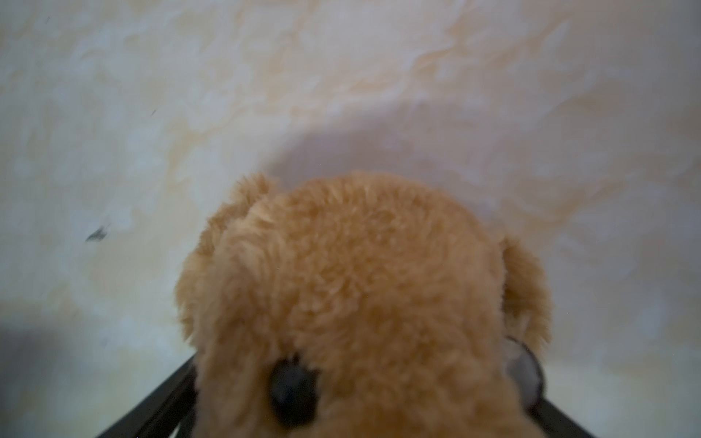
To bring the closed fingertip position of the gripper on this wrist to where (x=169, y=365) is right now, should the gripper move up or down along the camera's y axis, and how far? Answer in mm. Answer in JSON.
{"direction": "down", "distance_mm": 33}

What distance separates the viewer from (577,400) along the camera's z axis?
11.2cm

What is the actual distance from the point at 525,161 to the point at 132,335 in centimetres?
23.3

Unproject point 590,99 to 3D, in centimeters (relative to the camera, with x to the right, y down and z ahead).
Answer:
(12.5, -5.0, 12.2)

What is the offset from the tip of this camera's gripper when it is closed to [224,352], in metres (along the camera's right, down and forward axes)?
(-0.026, -0.019, -0.037)

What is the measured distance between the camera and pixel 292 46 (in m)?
0.14

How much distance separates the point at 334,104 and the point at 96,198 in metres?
0.16

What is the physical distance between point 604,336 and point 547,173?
7.4cm

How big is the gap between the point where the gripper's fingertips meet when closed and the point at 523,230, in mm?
103

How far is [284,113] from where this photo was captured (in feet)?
0.47

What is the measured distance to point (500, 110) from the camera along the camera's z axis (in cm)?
12.7

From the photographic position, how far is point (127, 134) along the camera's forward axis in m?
0.15

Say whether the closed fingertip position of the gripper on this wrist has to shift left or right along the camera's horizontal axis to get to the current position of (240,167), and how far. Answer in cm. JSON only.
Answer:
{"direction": "left", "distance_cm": 5.7}

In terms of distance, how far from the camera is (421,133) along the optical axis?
0.13 metres

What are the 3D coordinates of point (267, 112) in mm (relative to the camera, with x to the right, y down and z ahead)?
(-42, -52, 144)

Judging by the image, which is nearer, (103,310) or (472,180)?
(472,180)

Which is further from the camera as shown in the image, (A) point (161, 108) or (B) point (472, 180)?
(A) point (161, 108)

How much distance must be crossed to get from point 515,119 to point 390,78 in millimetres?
68

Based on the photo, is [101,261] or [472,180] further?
[101,261]

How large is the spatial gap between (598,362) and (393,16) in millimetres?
191

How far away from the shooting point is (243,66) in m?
0.15

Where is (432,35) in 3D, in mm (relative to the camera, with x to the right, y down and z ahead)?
(51, -89, 135)

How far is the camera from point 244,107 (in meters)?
0.15

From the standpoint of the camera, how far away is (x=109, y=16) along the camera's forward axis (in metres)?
0.17

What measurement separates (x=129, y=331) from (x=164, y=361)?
2.7 centimetres
